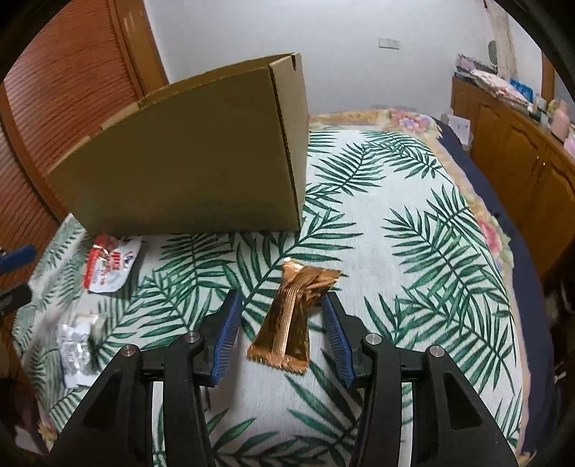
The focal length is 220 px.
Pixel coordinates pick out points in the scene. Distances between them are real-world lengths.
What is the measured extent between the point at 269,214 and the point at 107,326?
178 mm

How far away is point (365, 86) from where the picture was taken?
1.416 m

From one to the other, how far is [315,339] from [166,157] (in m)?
0.150

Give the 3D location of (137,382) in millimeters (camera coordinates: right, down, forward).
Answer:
(-48, 48, 50)

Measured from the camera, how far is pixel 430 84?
1.206 metres

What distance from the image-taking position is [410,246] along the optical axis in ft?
0.479

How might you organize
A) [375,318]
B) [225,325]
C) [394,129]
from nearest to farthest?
[225,325]
[375,318]
[394,129]

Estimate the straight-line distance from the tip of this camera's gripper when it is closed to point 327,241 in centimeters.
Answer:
5.9

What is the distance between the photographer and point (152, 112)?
0.328ft

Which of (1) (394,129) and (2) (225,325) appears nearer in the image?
(2) (225,325)

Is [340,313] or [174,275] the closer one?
[340,313]

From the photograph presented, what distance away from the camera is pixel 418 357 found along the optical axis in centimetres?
6.5

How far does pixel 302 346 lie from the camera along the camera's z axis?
0.366 feet

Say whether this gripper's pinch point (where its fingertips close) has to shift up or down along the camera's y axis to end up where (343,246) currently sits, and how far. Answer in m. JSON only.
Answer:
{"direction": "up", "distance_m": 0.030}

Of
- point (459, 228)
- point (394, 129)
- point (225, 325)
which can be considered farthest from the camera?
point (394, 129)

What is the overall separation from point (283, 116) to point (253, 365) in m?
0.142

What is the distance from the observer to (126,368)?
0.171ft

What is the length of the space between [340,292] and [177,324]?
11.6 cm

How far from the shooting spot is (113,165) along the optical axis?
132mm

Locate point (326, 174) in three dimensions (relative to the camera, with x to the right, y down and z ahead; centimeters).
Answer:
(4.6, -6.6, 22.1)

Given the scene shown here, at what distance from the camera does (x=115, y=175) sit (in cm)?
14.1

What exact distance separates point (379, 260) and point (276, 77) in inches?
5.23

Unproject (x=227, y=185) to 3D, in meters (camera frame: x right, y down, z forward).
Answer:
(-0.037, -0.036, 0.144)

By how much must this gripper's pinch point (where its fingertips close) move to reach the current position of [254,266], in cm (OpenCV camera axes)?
(-2.1, -1.6, 3.2)

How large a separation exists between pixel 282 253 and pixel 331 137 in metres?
0.199

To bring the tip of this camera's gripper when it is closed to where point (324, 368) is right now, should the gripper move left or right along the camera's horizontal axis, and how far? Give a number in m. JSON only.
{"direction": "right", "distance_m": 0.023}

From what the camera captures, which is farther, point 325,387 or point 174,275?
point 174,275
